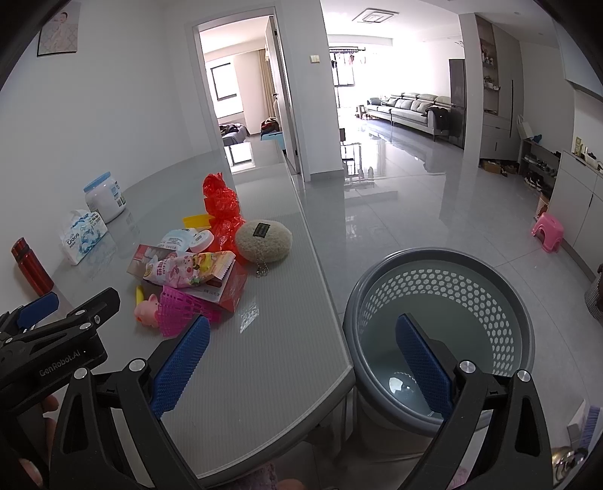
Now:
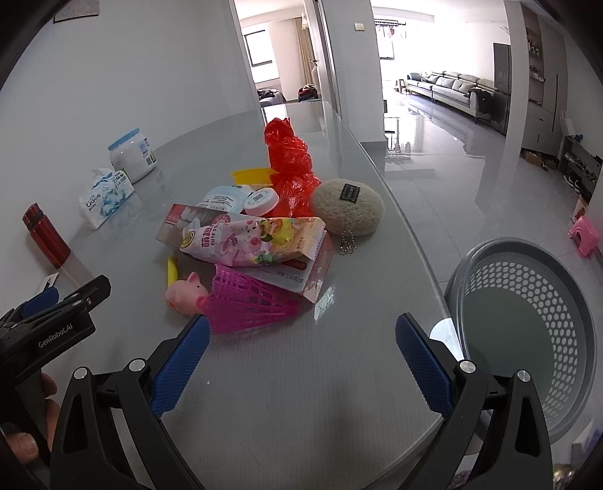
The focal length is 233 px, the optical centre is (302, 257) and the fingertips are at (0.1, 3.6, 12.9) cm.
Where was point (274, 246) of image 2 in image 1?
[200, 272]
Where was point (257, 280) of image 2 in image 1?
[191, 295]
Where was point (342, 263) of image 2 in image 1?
[259, 283]
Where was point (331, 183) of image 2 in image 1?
[249, 224]
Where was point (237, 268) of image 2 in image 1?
[180, 289]
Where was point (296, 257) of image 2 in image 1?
[211, 278]
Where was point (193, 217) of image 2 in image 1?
[153, 254]
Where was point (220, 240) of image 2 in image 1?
[168, 270]
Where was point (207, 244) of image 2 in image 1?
[160, 273]
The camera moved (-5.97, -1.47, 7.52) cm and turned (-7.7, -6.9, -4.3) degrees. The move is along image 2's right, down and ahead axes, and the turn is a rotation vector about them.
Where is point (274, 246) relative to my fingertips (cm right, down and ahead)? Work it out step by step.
In image 1: (200, 272)
Lens distortion: too large to triangulate
Estimated depth ≈ 16.7 cm
Right of the camera = (x − centre x) × depth / focal length = (274 − 302) × 16.7 / 233 = -2.0 cm
Down from the camera = (y − centre y) × depth / focal length = (246 − 257) × 16.7 / 233 = -0.8 cm
Offset = (right, down, depth) − fingertips = (-2.0, -0.8, 16.7) − (0.1, 3.6, 12.9) = (-2.1, -4.4, 3.8) cm
Between the fingers? no
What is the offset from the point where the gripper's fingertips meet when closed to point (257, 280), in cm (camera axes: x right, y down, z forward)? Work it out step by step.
In image 1: (191, 295)
Lens distortion: too large to triangulate
Estimated depth ≈ 16.7 cm
Right of the camera = (x − centre x) × depth / focal length = (257 − 302) × 16.7 / 233 = -3.2 cm
Down from the camera = (y − centre y) × depth / focal length = (280 − 257) × 16.7 / 233 = 1.6 cm
Offset = (right, down, depth) − fingertips = (-3.2, 1.6, 16.7) − (0.1, 3.6, 12.9) = (-3.3, -2.0, 3.8) cm
Between the fingers? no
